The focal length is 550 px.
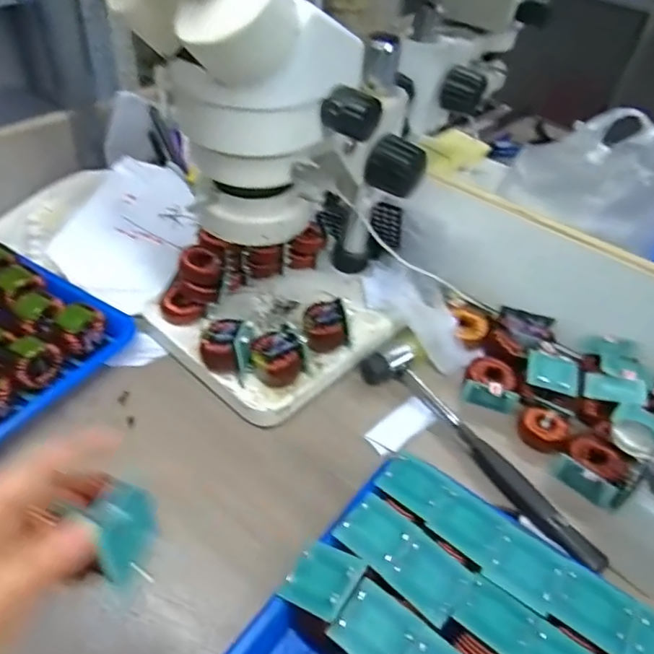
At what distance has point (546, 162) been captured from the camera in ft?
2.04

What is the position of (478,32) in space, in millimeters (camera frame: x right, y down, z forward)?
(195, -378, 706)

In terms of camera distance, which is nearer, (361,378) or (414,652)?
(414,652)

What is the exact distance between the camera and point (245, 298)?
59.7 cm

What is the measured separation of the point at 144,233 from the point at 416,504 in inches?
16.88

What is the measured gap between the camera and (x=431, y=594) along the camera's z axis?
0.36m

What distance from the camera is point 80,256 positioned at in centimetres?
59.2

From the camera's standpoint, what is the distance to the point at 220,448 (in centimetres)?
48.2

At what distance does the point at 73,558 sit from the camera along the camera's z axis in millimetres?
236

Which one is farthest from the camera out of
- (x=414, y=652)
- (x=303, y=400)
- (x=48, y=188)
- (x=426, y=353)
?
(x=48, y=188)

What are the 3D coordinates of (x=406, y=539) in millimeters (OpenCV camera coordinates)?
(55, 149, 385)

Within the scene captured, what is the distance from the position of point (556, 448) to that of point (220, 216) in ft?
1.19

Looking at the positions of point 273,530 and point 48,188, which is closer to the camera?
point 273,530

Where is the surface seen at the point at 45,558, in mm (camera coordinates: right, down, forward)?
(-119, 98, 233)

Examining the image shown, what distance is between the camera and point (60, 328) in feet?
1.68

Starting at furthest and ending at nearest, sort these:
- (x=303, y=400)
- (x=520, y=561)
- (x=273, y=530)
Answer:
(x=303, y=400) > (x=273, y=530) > (x=520, y=561)

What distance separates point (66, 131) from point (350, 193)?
351 mm

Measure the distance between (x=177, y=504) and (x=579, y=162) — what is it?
53.8cm

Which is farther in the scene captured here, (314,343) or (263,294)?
(263,294)

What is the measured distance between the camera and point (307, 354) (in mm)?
528

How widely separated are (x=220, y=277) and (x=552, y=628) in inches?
15.48

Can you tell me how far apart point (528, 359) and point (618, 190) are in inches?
8.58

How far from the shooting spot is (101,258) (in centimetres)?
60.2
